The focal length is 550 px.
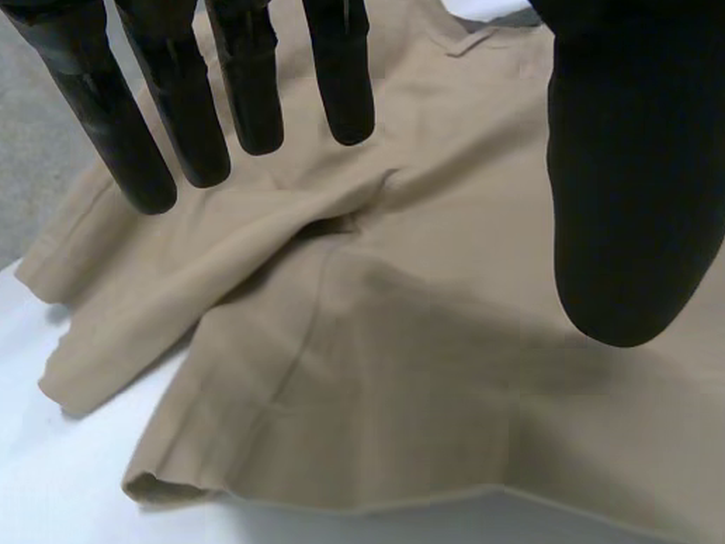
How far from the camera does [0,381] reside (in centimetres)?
35.6

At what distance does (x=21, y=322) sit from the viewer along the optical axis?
43.2 centimetres

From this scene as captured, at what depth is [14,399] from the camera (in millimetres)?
327

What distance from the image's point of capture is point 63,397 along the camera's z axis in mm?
284

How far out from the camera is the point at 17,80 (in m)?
0.551

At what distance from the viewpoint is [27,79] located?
55.5 centimetres

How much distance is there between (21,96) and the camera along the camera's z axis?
0.557 meters

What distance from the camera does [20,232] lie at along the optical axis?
1.921 feet
